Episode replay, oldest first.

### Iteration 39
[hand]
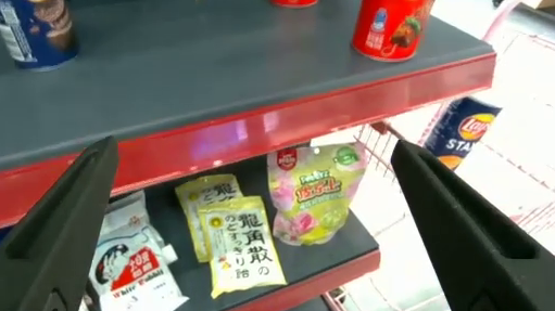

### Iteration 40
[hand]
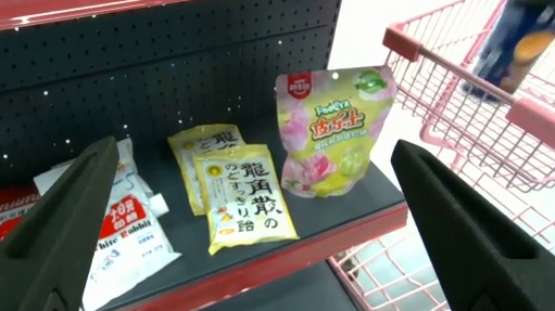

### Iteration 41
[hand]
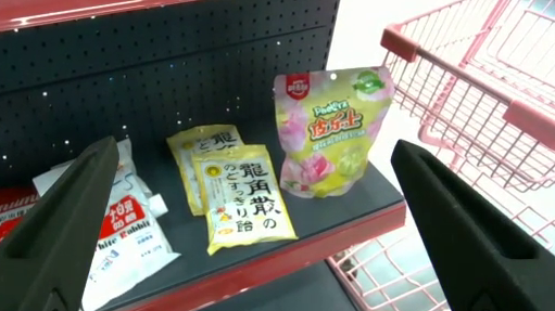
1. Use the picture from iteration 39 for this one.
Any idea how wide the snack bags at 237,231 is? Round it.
About 12 cm, judging by the image.
